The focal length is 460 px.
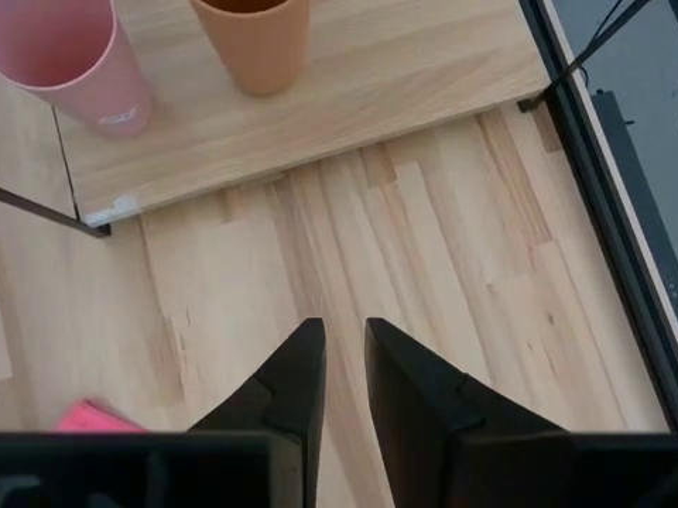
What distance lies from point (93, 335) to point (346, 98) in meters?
0.295

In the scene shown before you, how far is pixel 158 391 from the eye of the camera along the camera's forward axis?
37.4 cm

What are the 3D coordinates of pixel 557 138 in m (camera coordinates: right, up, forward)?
(0.200, 0.106, 0.435)

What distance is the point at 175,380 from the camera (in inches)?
14.82

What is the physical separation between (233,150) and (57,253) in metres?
0.185

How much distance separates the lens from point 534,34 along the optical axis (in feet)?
1.419

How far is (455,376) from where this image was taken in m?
0.077

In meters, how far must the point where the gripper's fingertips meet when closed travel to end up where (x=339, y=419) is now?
0.296

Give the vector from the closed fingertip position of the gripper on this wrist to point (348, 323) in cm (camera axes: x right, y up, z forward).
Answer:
(0.4, -4.1, 28.4)

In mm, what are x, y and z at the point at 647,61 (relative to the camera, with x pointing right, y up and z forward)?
(934, 585, 1448)

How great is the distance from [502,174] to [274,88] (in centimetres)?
21.7

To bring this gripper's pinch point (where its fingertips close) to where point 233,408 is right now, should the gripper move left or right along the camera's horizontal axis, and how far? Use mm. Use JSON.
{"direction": "left", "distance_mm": 17}

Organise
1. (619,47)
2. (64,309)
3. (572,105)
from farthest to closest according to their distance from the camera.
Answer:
(619,47) → (572,105) → (64,309)

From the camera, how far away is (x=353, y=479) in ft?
1.228

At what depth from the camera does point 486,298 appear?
1.335 ft

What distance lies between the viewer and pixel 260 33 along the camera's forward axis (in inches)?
10.87

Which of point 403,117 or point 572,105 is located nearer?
point 403,117

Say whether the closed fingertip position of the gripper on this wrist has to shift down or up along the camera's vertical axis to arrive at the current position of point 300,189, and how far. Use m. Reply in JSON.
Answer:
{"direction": "up", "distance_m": 0.076}

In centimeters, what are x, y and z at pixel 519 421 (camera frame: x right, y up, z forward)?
(2.4, -2.3, 6.3)

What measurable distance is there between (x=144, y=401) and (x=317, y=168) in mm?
250

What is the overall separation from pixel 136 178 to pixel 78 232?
0.087 metres

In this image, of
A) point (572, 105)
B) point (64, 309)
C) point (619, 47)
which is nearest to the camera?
point (64, 309)

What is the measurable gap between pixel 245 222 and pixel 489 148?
0.232 m

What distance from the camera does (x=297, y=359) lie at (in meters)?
0.081

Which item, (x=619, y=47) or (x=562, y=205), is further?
(x=619, y=47)

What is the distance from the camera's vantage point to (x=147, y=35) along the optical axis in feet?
1.248
